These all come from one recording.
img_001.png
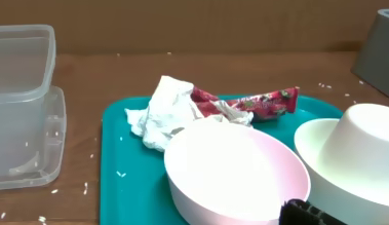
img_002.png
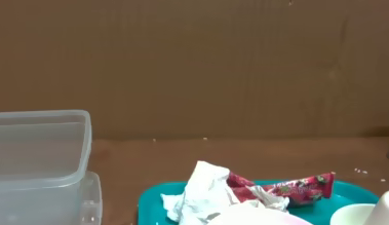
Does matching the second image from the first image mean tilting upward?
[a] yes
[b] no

a

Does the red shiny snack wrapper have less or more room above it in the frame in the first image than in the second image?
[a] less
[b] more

a

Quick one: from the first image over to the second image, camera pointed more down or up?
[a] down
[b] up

b

